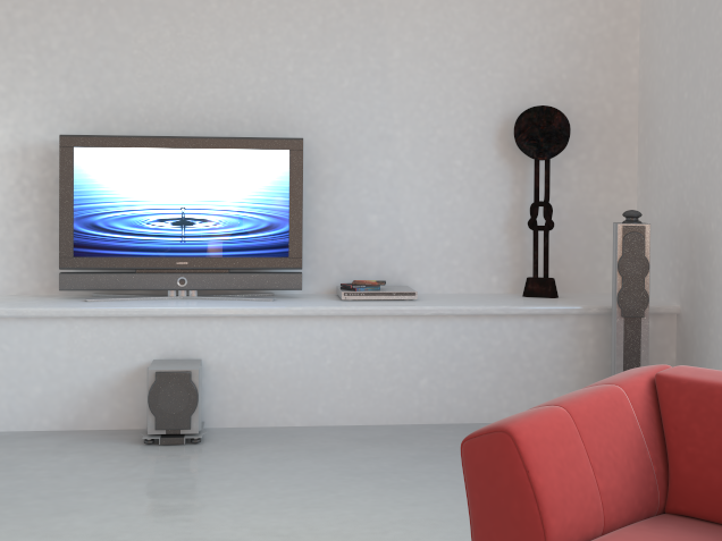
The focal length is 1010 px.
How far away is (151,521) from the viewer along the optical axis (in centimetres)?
395

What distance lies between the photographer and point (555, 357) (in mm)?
5608

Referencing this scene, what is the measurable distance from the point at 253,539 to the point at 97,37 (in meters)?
3.28

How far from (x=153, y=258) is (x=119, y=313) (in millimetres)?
500

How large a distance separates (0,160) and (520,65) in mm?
3120

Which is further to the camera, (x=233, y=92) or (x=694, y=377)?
(x=233, y=92)

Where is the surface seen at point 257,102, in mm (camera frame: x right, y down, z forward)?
(-614, -993, 5898)

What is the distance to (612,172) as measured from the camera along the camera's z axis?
6175 mm

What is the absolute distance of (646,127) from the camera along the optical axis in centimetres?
604

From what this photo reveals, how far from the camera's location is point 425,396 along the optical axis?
18.2 feet

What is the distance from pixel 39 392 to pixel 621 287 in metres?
3.10

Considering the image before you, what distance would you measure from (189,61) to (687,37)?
111 inches

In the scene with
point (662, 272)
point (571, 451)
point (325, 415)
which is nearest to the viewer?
point (571, 451)

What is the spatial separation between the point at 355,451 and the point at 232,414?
2.68 feet

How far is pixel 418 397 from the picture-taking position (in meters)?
5.54

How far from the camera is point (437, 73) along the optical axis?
6.00 metres

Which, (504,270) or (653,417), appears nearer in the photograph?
(653,417)

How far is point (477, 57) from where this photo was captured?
19.8 feet

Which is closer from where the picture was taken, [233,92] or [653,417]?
[653,417]

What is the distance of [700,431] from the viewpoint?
9.66ft

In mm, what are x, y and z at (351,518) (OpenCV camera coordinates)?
(-38, 966, 3994)

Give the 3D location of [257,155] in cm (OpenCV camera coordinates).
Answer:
(-59, -65, 569)

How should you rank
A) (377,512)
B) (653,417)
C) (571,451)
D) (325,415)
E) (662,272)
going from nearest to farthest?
(571,451), (653,417), (377,512), (325,415), (662,272)
